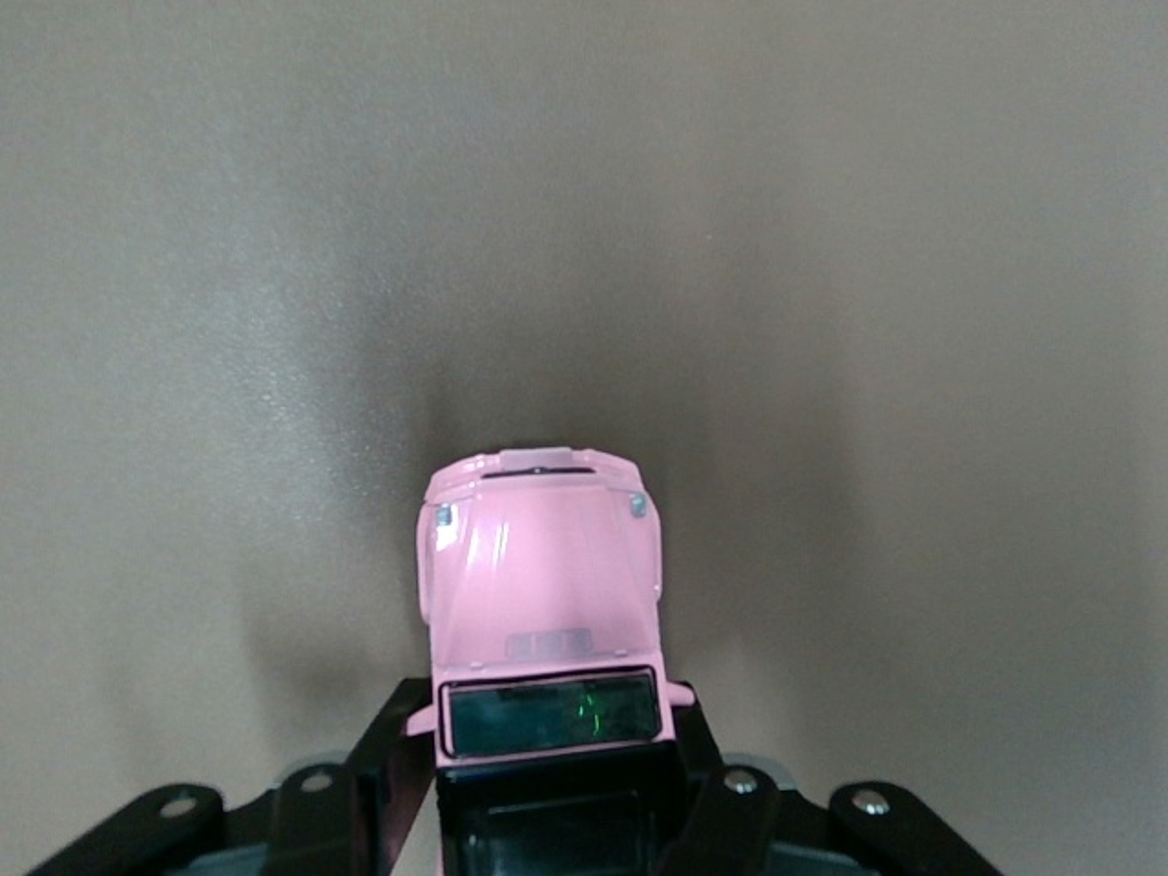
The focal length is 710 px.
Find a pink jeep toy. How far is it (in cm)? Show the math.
Pixel: (537, 539)
Endpoints: (518, 449), (555, 752)
Apparent size = √((555 − 518)² + (752 − 449)²) = 305 px
Actual size ≈ 6.1 cm
Depth = focal length × actual size ÷ apparent size = 710 × 6.1 ÷ 305 = 14.2 cm
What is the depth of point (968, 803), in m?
0.19
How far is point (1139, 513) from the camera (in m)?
0.19
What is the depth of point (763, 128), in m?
0.17
